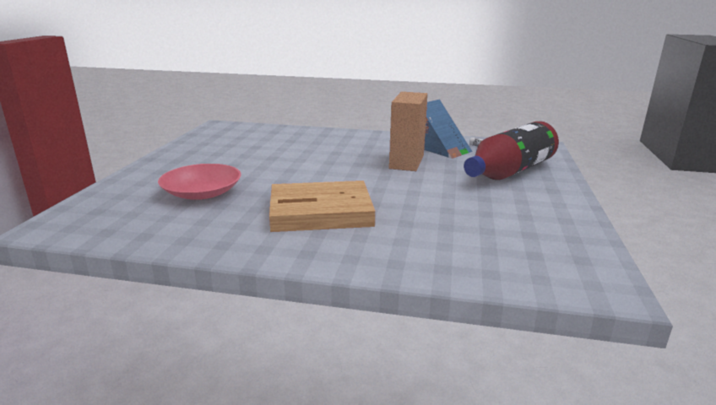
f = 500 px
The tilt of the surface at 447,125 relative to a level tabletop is 44°.
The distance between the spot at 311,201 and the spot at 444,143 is 33 cm.
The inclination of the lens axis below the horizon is 24°.
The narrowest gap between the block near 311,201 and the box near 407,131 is 12 cm.
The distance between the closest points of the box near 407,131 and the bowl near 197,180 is 24 cm.
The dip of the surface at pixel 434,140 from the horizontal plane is 89°.
